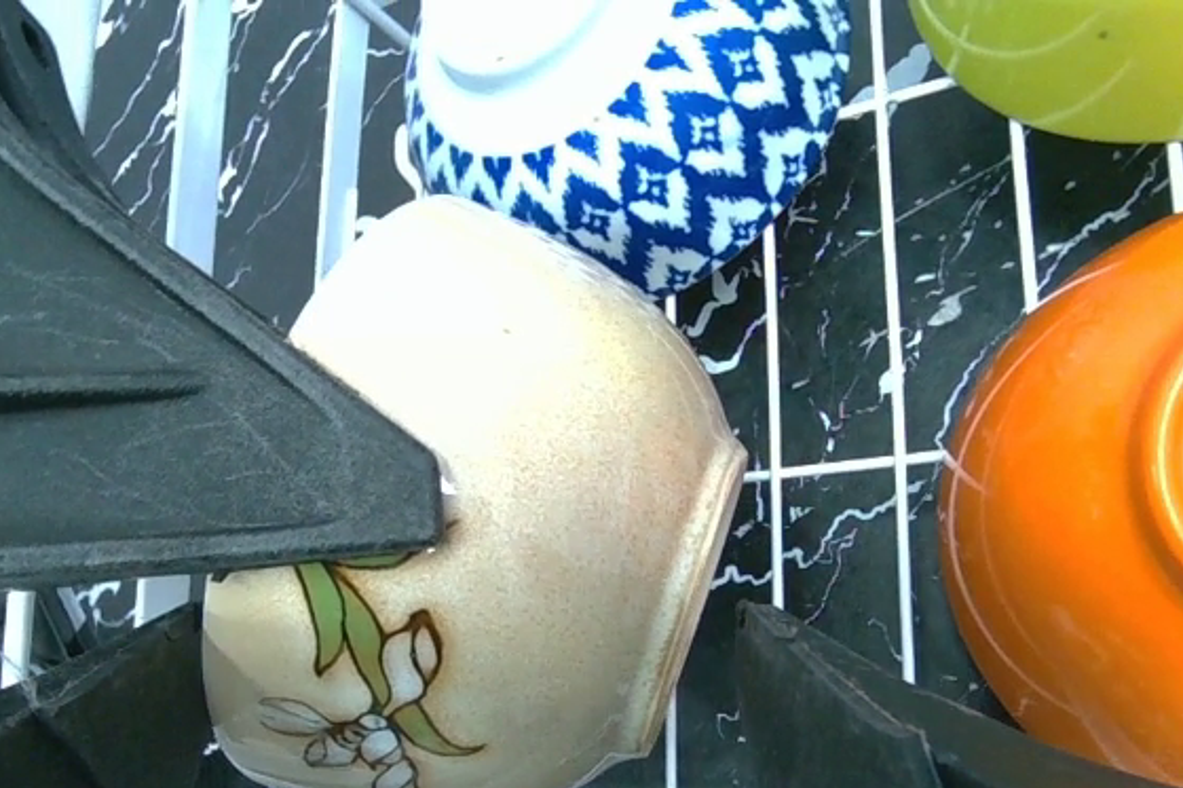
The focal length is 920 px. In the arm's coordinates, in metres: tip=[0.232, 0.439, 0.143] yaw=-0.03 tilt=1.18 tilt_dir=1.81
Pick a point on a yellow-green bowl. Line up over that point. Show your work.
Yellow-green bowl: at (1133, 72)
Going straight down, the gripper lands at: (473, 624)
Offset right in the picture ~ 0.104 m
Offset up in the picture ~ 0.096 m
Picture right, in the arm's axes = (cos(yaw), sin(yaw)) = (cos(-0.03), sin(-0.03)) = (1.000, -0.030)
Picture up, in the arm's axes = (-sin(yaw), cos(yaw)) = (0.030, 1.000)
Move = offset right * picture right + offset up * picture up = 0.104 * (1.000, -0.030) + 0.096 * (0.030, 1.000) = (0.107, 0.093) m
New position = tip + move = (0.232, 0.439) + (0.107, 0.093) = (0.339, 0.532) m
Length of the move = sqrt(0.107**2 + 0.093**2) = 0.142 m
Already lined up (within 0.02 m)? 0.142 >= 0.02, so no
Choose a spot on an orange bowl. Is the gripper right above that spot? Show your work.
Orange bowl: at (1181, 470)
Going straight down, the gripper lands at: (473, 624)
Offset right in the picture ~ 0.099 m
Offset up in the picture ~ 0.016 m
Picture right, in the arm's axes = (cos(yaw), sin(yaw)) = (cos(-0.03), sin(-0.03)) = (1.000, -0.030)
Picture up, in the arm's axes = (-sin(yaw), cos(yaw)) = (0.030, 1.000)
Move = offset right * picture right + offset up * picture up = 0.099 * (1.000, -0.030) + 0.016 * (0.030, 1.000) = (0.099, 0.013) m
New position = tip + move = (0.232, 0.439) + (0.099, 0.013) = (0.331, 0.452) m
Length of the move = sqrt(0.099**2 + 0.013**2) = 0.100 m
Lined up (within 0.02 m)? 0.100 >= 0.02, so no
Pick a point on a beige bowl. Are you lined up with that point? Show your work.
Beige bowl: at (442, 681)
Going straight down, the gripper lands at: (473, 624)
Offset right in the picture ~ 0.008 m, ignoring height (the point only appears left of the landing spot because of the viewpoint)
Offset up in the picture ~ -0.010 m
Picture right, in the arm's axes = (cos(yaw), sin(yaw)) = (cos(-0.03), sin(-0.03)) = (1.000, -0.030)
Picture up, in the arm's axes = (-sin(yaw), cos(yaw)) = (0.030, 1.000)
Move = offset right * picture right + offset up * picture up = 0.008 * (1.000, -0.030) + (-0.010) * (0.030, 1.000) = (0.008, -0.010) m
New position = tip + move = (0.232, 0.439) + (0.008, -0.010) = (0.240, 0.429) m
Length of the move = sqrt(0.008**2 + (-0.010)**2) = 0.013 m
Lined up (within 0.02 m)? 0.013 < 0.02, so yes
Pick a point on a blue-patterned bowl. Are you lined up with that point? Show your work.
Blue-patterned bowl: at (622, 117)
Going straight down, the gripper lands at: (473, 624)
Offset right in the picture ~ 0.015 m
Offset up in the picture ~ 0.108 m
Picture right, in the arm's axes = (cos(yaw), sin(yaw)) = (cos(-0.03), sin(-0.03)) = (1.000, -0.030)
Picture up, in the arm's axes = (-sin(yaw), cos(yaw)) = (0.030, 1.000)
Move = offset right * picture right + offset up * picture up = 0.015 * (1.000, -0.030) + 0.108 * (0.030, 1.000) = (0.018, 0.108) m
New position = tip + move = (0.232, 0.439) + (0.018, 0.108) = (0.250, 0.547) m
Length of the move = sqrt(0.018**2 + 0.108**2) = 0.109 m
Lined up (within 0.02 m)? 0.109 >= 0.02, so no
